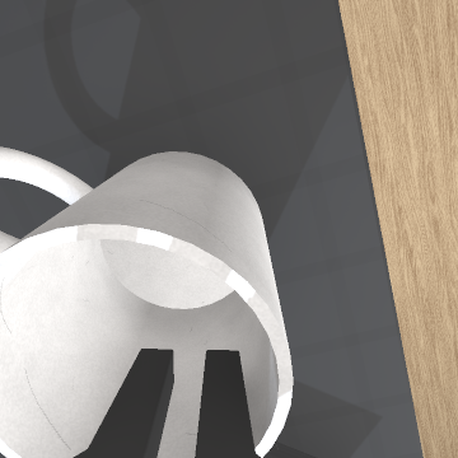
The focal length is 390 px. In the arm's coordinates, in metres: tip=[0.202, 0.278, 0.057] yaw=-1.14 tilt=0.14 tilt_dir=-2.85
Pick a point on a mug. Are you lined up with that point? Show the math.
Mug: at (104, 297)
Where the gripper would land: (206, 271)
Offset right in the picture ≈ -0.041 m
Offset up in the picture ≈ -0.004 m
Picture right, in the arm's axes = (cos(yaw), sin(yaw)) = (cos(-1.14), sin(-1.14)) = (0.418, -0.909)
Picture up, in the arm's axes = (-sin(yaw), cos(yaw)) = (0.909, 0.418)
Move = offset right × picture right + offset up × picture up = -0.041 × (0.418, -0.909) + (-0.004) × (0.909, 0.418) = (-0.021, 0.036) m
Goal = tip + move = (0.202, 0.278) + (-0.021, 0.036) = (0.181, 0.314) m
Length of the move = √((-0.021)² + 0.036²) = 0.042 m
Lined up (within 0.02 m)? 0.042 ≥ 0.02, so no
